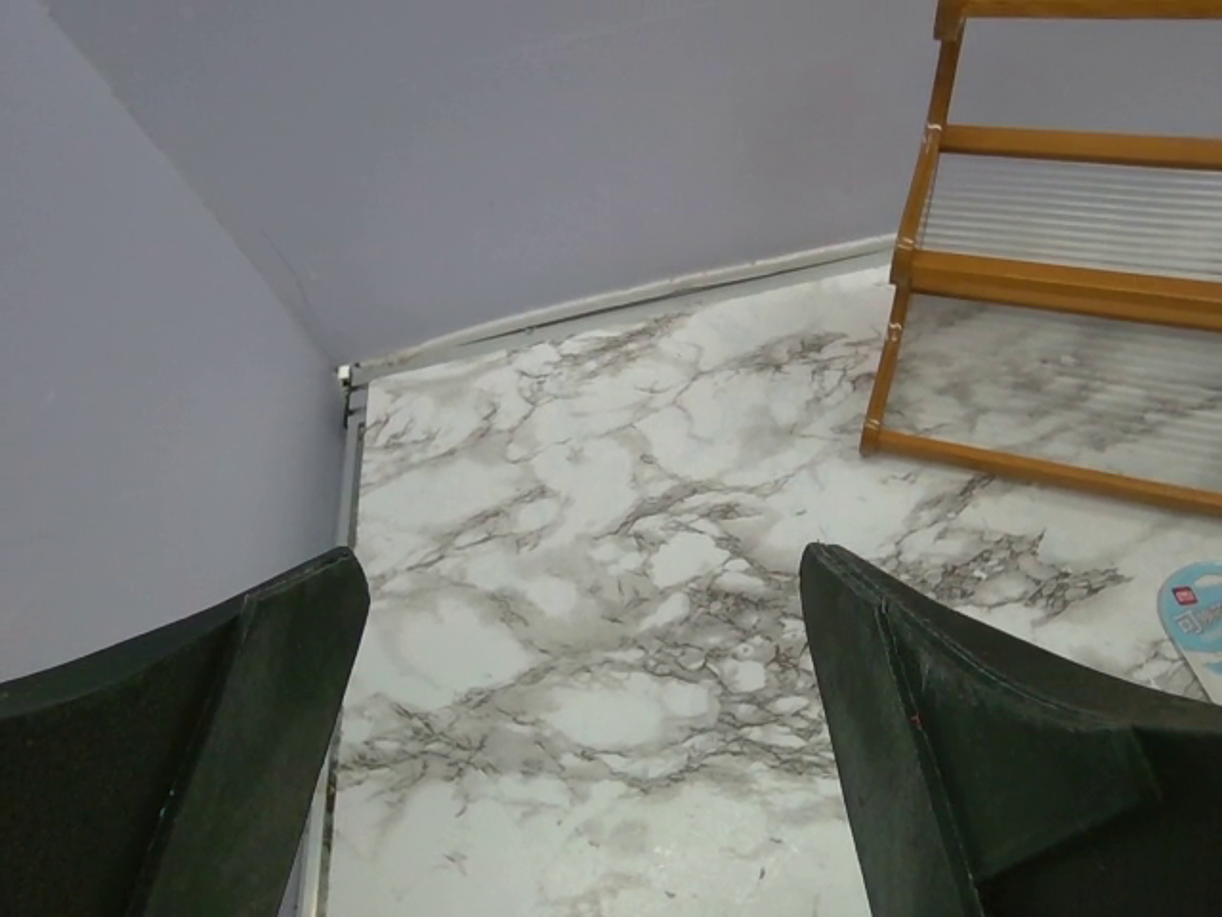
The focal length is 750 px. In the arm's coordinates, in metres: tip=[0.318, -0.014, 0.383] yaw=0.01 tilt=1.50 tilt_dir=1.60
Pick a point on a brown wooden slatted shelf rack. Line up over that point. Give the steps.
Brown wooden slatted shelf rack: at (1156, 297)
Going straight down, the gripper lands at: (715, 851)
Error right in the image ≈ 0.277 m
Error up in the image ≈ 0.243 m
Image right, in the arm's axes = (cos(yaw), sin(yaw)) = (cos(0.01), sin(0.01)) = (1.000, 0.010)
Image up, in the arm's axes = (-sin(yaw), cos(yaw)) = (-0.010, 1.000)
Move = error right × image right + error up × image up = 0.277 × (1.000, 0.010) + 0.243 × (-0.010, 1.000) = (0.275, 0.246) m
Target = tip + move = (0.318, -0.014) + (0.275, 0.246) = (0.593, 0.232) m
Distance to move = √(0.275² + 0.246²) = 0.369 m
Lined up already (within 0.02 m)? 0.369 ≥ 0.02, so no
